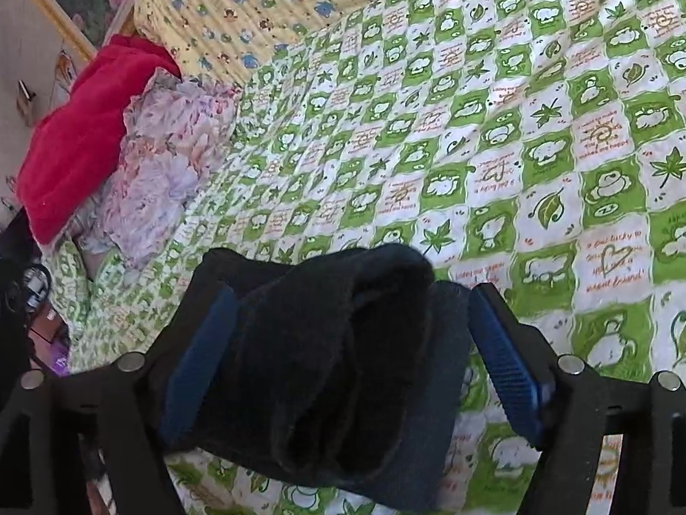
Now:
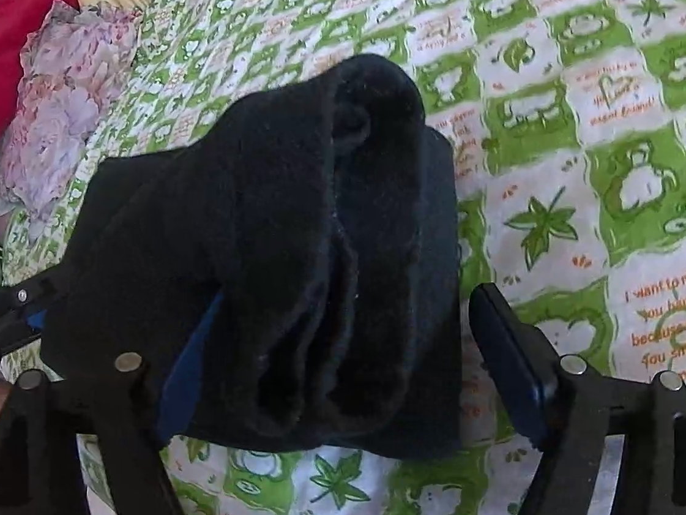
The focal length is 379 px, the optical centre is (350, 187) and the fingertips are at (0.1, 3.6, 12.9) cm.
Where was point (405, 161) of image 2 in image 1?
[413, 320]
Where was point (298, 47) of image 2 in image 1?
[379, 166]
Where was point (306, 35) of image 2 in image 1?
[387, 155]
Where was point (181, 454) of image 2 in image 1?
[244, 484]
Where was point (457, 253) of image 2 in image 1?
[468, 376]
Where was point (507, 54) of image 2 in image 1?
[541, 209]
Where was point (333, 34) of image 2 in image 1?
[409, 159]
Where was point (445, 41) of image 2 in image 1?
[497, 186]
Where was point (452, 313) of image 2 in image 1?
[447, 422]
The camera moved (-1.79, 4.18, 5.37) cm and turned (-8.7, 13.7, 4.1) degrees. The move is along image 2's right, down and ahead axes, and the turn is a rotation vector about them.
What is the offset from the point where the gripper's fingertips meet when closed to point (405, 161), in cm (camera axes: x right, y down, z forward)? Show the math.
Match in image 1: (413, 320)
Lens distortion: too large to triangulate
Depth ≈ 11.3 cm
Right of the camera = (x − centre x) × depth ÷ focal length = (405 − 350) × 11.3 ÷ 379 = 1.6 cm
Down from the camera = (y − centre y) × depth ÷ focal length = (161 − 187) × 11.3 ÷ 379 = -0.8 cm
From the fingertips = (right, down, depth) − fingertips = (1.6, -0.8, 11.3) − (0.1, 3.6, 12.9) = (1.5, -4.4, -1.6) cm
Would the fingertips close on that exact spot? no
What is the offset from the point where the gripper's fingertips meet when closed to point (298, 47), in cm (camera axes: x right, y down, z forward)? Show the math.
Match in image 1: (379, 166)
Lens distortion: too large to triangulate
Depth ≈ 29.0 cm
Right of the camera ≈ -4.3 cm
Down from the camera ≈ -11.3 cm
From the fingertips = (right, down, depth) − fingertips = (-4.3, -11.3, 29.0) − (0.1, 3.6, 12.9) = (-4.4, -14.9, 16.1) cm
Would the fingertips close on that exact spot? no
